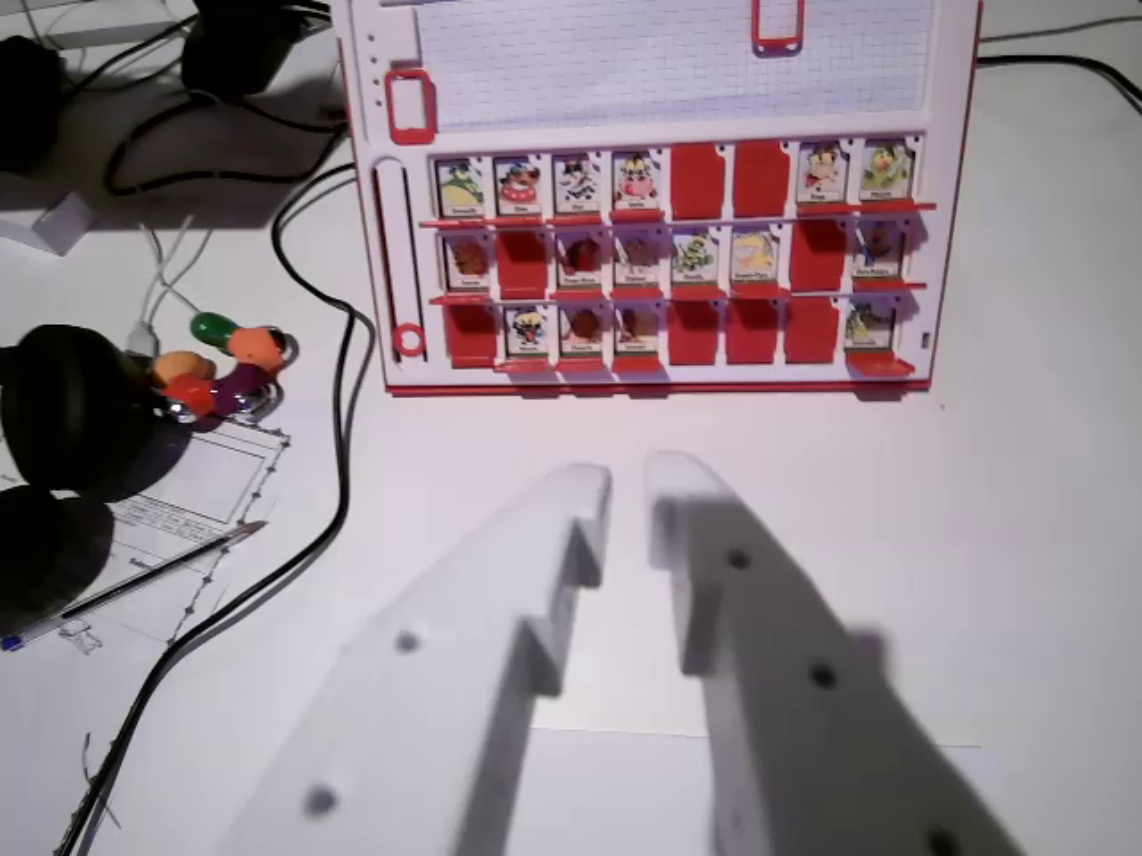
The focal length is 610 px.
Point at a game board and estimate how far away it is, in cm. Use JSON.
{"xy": [678, 197], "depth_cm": 32.2}
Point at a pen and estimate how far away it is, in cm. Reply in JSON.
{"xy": [172, 562], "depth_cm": 33.4}
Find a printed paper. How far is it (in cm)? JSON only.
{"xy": [197, 500], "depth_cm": 35.3}
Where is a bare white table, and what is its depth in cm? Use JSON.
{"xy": [1055, 535], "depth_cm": 30.2}
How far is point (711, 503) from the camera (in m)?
0.09
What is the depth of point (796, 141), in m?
0.31
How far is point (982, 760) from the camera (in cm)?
26.1
